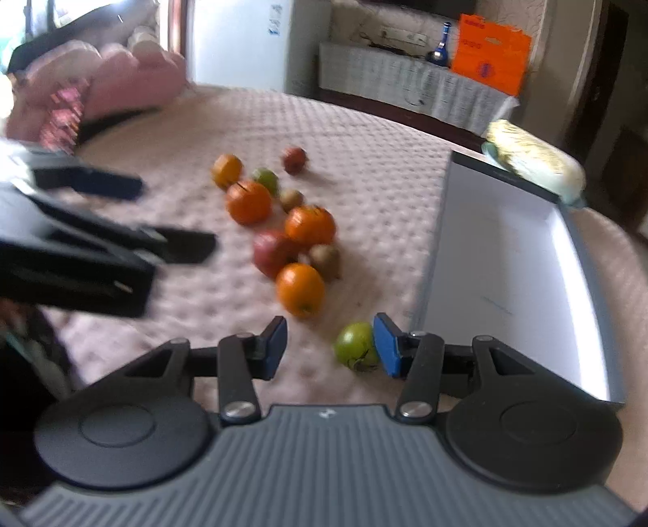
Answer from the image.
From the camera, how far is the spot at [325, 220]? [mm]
232 millimeters.
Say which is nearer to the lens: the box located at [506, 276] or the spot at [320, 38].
The box located at [506, 276].
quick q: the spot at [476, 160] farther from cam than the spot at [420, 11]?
No.
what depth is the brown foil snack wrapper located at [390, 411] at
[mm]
No brown foil snack wrapper in view.
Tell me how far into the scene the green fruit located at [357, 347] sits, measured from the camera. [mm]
163 millimeters.
